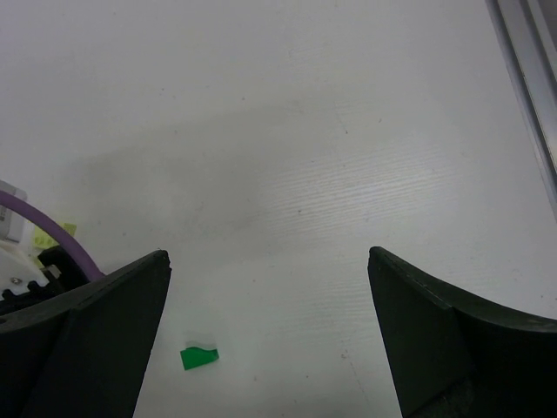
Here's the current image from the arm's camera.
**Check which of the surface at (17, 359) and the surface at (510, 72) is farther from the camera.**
surface at (510, 72)

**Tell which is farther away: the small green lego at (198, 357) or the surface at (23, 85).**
surface at (23, 85)

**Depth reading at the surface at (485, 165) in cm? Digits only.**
34.2

